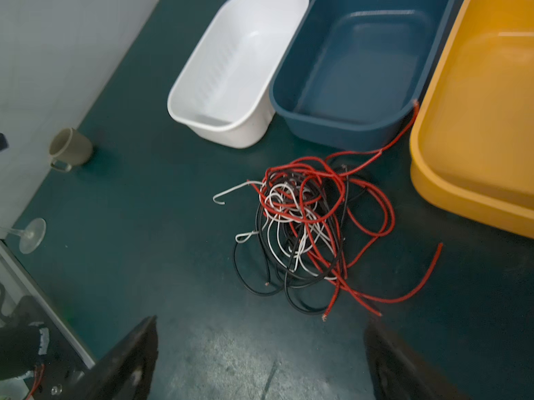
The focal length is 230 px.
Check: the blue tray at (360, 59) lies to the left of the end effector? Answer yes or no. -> no
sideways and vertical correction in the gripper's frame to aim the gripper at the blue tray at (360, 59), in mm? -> Aligning the claw with the blue tray at (360, 59) in the tool frame takes 147 mm to the right and 105 mm up.
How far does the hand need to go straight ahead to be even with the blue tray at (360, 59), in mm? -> Measured along the approach axis, the fingertips are short of the blue tray at (360, 59) by 315 mm.
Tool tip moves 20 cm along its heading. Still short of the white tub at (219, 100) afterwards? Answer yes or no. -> yes
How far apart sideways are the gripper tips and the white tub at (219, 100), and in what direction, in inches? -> Taken left-right from the claw, the white tub at (219, 100) is located 2.7 in to the left.
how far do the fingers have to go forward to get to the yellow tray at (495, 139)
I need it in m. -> For the fingertips to be even with the yellow tray at (495, 139), the arm must advance 0.172 m.
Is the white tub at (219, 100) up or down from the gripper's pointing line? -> In gripper coordinates, pointing straight at the white tub at (219, 100) requires the gripper to move up.
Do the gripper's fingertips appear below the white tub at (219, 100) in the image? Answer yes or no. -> Yes.
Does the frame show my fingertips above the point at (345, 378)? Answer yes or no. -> Yes.
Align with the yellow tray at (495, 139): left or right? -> Aligning the TCP with the yellow tray at (495, 139) requires a shift to the right.
